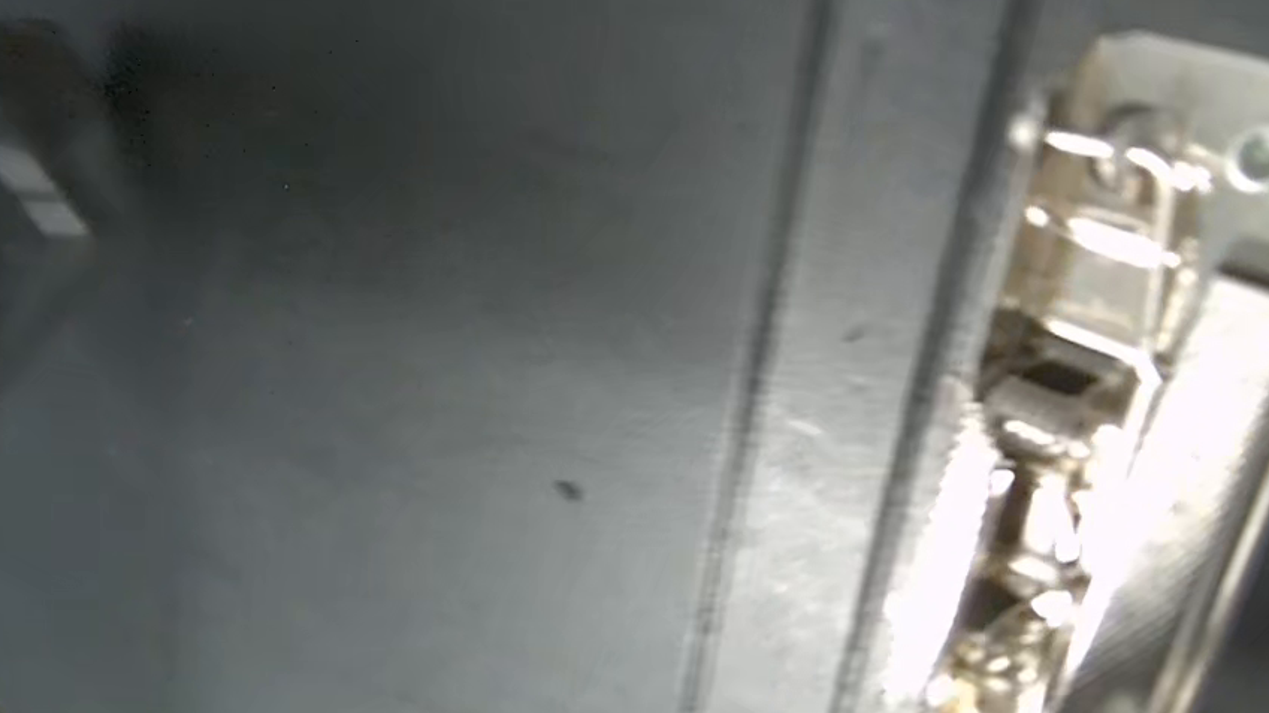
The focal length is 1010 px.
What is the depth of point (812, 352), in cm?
11.5
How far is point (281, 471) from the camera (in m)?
0.170
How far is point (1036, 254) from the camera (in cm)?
10.0
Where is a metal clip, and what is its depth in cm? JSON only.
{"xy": [1199, 186], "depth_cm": 9.1}
